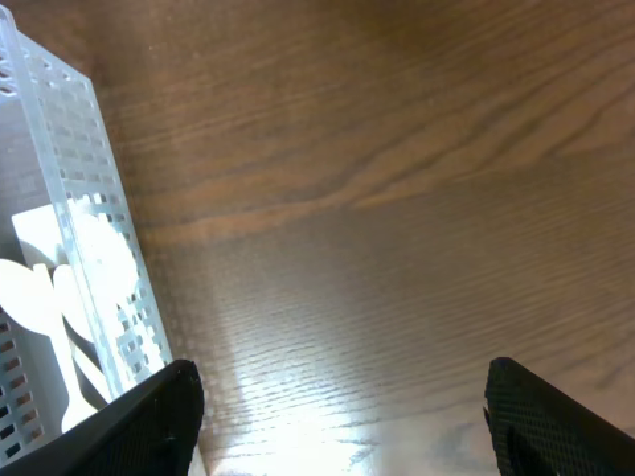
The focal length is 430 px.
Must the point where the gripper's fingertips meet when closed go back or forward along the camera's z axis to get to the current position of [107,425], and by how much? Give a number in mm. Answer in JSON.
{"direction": "back", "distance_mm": 30}

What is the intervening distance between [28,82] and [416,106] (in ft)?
0.77

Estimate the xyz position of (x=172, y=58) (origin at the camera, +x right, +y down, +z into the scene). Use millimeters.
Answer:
(-103, -128, 310)

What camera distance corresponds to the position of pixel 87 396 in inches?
12.66

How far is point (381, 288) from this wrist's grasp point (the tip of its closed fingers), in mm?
227

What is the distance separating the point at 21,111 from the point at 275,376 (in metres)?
0.27

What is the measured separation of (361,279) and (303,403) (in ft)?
0.35

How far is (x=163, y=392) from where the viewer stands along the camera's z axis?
78 mm

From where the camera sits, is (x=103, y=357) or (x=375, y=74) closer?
(x=103, y=357)

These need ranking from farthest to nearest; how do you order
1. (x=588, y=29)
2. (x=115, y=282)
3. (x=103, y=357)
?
(x=588, y=29) > (x=115, y=282) > (x=103, y=357)

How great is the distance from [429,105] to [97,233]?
0.24 meters

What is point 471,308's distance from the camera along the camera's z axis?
1.034 ft

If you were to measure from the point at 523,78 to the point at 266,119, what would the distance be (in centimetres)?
18.6

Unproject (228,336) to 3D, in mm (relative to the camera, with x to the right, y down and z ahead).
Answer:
(-66, 74, 326)

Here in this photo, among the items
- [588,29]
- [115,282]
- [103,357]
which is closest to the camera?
[103,357]

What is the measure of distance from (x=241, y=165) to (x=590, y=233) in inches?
10.28

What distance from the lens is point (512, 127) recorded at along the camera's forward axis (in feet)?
0.99

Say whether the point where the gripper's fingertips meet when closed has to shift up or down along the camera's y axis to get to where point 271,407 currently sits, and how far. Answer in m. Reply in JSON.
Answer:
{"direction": "down", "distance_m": 0.095}

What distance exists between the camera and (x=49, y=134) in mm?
232

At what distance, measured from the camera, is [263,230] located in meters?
0.32

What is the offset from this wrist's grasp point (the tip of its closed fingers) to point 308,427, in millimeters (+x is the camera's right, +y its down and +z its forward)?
(-10, 111, 234)

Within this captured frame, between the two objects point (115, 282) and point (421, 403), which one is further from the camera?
point (421, 403)

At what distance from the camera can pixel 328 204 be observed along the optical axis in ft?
1.03

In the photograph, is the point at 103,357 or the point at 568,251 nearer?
the point at 103,357

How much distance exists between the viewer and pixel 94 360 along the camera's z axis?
1.052 feet

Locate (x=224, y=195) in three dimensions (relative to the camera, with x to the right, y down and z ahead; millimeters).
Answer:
(-67, -31, 317)

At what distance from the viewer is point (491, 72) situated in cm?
30.0
